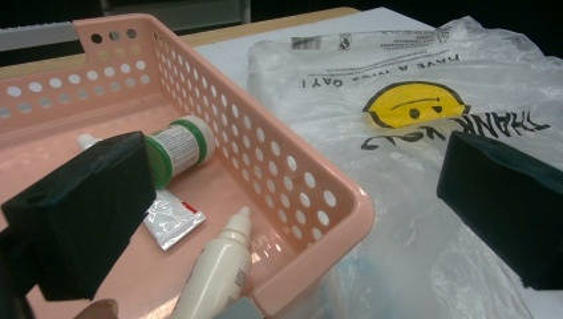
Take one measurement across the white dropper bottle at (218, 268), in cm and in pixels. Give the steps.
Physical size ≈ 3.0 cm
Opposite edges: (197, 258), (246, 281)
Size in the image = sqrt((246 - 197)^2 + (281 - 258)^2) = 54 px
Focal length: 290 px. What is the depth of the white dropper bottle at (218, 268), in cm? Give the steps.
Distance = focal length * physical size / size in the image = 290 * 3.0 / 54 = 16.1 cm
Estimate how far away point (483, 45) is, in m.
0.438
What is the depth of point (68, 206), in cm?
5.3
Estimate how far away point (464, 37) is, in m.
0.450
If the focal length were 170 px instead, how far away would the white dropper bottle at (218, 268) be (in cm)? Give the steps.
Distance = focal length * physical size / size in the image = 170 * 3.0 / 54 = 9.4 cm
